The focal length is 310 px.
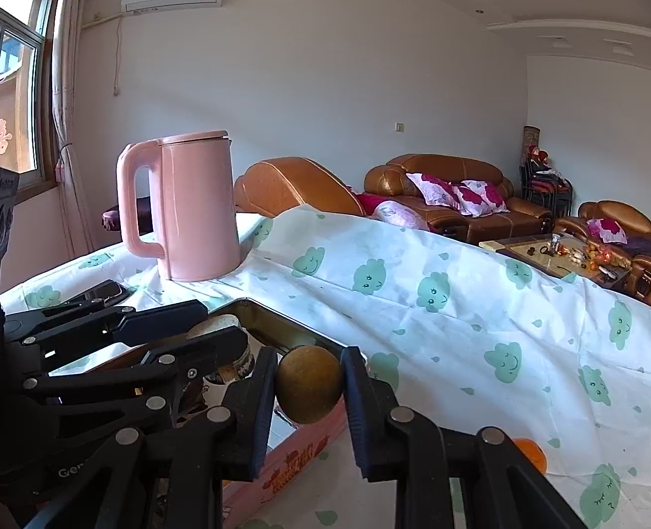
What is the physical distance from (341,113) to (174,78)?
1429 mm

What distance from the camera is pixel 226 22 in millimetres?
1762

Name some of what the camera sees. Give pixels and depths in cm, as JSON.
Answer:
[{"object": "cloud-print bench cloth", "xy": [452, 313], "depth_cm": 35.2}]

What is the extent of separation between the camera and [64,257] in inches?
58.96

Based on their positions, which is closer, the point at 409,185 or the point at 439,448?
the point at 439,448

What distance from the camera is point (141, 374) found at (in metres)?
0.094

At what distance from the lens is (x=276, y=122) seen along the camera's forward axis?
7.435ft

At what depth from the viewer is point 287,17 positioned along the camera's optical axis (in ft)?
6.357

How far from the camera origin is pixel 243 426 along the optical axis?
0.235ft

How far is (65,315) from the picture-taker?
0.121 meters

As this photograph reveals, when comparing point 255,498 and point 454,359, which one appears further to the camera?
point 454,359

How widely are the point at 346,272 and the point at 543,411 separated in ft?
1.018

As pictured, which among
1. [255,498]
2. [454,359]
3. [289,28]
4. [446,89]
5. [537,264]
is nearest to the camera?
[255,498]

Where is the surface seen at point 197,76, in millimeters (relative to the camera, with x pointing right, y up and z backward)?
(-942, 1451, -1858)

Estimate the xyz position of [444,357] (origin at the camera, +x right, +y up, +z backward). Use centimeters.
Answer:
(12.0, -9.2, -28.0)

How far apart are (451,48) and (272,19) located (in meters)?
2.050

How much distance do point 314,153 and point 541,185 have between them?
292.8 cm

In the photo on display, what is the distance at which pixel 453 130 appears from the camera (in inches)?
117.88
